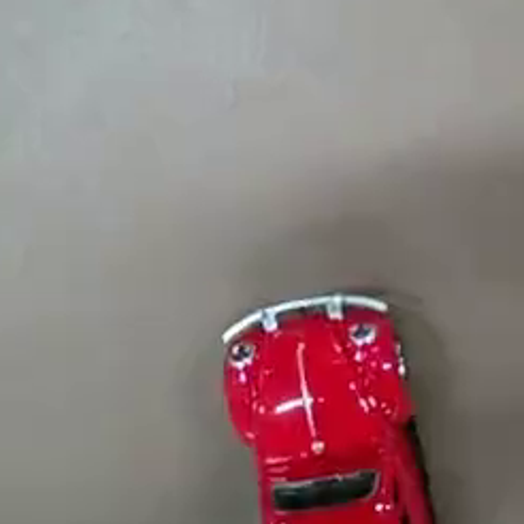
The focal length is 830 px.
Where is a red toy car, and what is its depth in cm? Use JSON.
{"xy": [318, 401], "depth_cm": 19.9}
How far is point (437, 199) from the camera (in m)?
0.207
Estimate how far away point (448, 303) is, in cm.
21.3
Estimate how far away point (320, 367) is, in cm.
20.0
